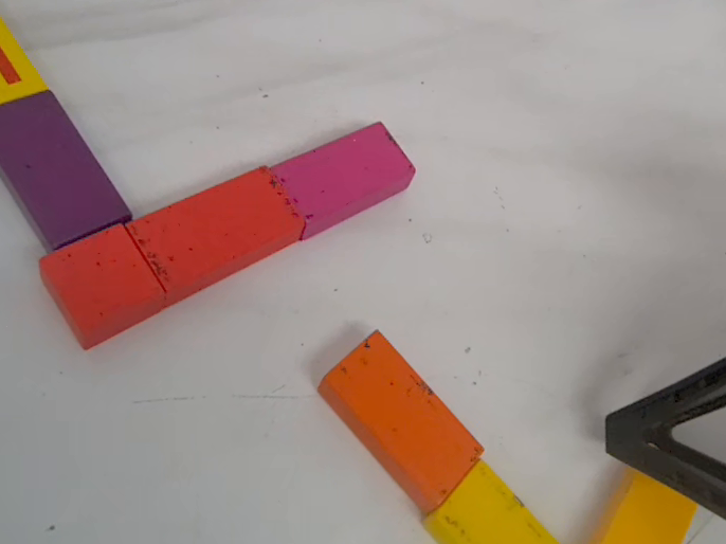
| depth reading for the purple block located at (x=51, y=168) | 256 millimeters |
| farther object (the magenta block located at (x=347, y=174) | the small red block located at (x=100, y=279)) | The magenta block |
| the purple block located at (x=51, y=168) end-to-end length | 58 millimeters |
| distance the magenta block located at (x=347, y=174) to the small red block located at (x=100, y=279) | 104 millimeters |
